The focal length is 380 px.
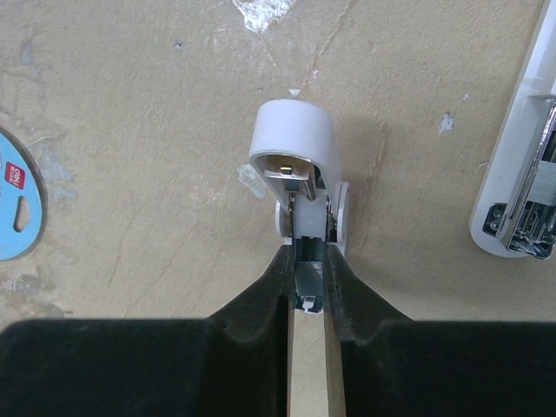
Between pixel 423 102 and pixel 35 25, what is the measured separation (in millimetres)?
179

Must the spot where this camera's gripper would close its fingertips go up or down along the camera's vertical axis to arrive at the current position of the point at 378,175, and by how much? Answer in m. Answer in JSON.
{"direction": "up", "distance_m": 0.032}

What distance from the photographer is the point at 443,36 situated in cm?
14.0

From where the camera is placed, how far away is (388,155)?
15.7 centimetres

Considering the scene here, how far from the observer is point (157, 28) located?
16.9cm

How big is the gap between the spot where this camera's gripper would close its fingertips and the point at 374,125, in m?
0.06

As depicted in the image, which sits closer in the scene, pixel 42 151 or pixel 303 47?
pixel 303 47

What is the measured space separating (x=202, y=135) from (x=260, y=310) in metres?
0.11

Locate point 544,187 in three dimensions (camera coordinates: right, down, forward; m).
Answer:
(0.091, -0.007, 0.120)

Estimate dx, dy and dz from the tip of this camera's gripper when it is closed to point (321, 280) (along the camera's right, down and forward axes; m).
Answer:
(0.005, 0.012, 0.005)

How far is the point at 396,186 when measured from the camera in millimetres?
160

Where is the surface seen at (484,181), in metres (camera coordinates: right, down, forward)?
(0.083, -0.011, 0.144)

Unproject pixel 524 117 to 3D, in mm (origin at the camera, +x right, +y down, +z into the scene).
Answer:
(91, -34, 132)

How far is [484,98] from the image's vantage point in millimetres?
141

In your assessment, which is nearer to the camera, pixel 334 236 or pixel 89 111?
pixel 334 236

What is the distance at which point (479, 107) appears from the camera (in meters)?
0.14

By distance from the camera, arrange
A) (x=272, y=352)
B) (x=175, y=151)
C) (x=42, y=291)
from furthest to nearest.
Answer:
(x=42, y=291) → (x=175, y=151) → (x=272, y=352)

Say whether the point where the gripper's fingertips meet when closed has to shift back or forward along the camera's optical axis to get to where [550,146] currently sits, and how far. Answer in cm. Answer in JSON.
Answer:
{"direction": "back", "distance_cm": 3.2}

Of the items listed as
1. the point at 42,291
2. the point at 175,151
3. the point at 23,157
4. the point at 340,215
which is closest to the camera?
the point at 340,215

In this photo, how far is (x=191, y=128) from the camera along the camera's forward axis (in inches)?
7.00

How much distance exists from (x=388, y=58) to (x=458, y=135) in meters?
0.04

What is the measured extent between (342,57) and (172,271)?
0.13 metres

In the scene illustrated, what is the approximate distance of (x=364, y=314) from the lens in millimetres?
79

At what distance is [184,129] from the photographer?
17.9 centimetres

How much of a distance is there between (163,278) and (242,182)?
71 mm

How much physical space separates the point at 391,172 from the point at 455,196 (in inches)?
1.15
